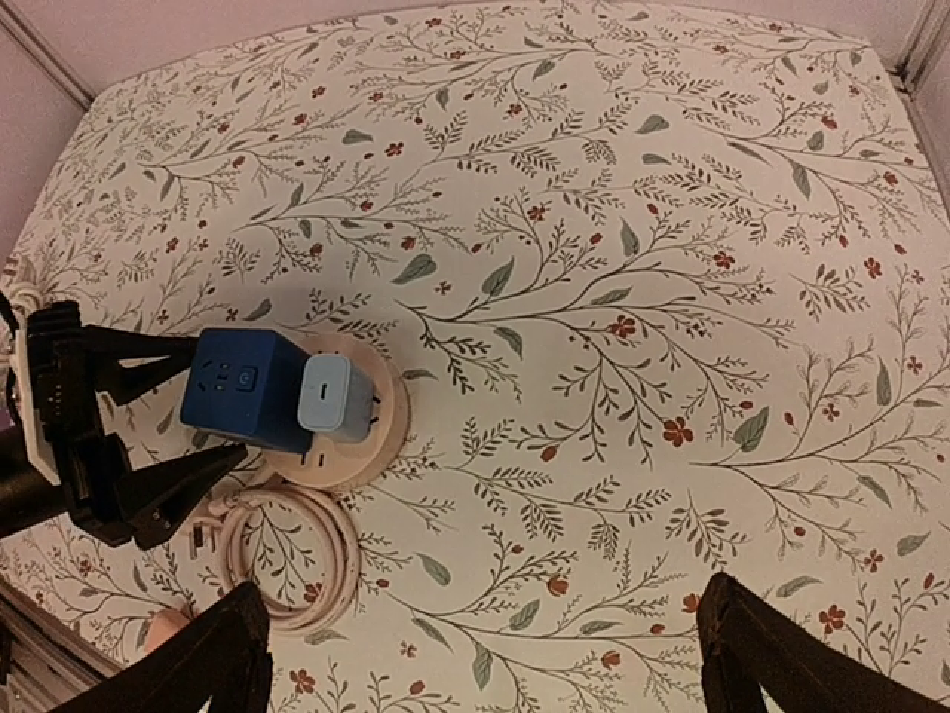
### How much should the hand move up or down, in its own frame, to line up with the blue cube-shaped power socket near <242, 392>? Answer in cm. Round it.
4 cm down.

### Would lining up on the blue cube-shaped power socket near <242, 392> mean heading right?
No.

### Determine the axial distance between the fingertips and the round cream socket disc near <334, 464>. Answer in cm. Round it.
Approximately 18 cm.

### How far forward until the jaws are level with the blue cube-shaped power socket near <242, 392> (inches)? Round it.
Approximately 6 in.

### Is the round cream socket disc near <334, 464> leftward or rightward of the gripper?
Left.

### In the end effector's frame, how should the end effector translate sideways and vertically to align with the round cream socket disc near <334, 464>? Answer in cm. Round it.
9 cm left; 10 cm down.

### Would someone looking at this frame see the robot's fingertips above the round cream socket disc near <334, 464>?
No.

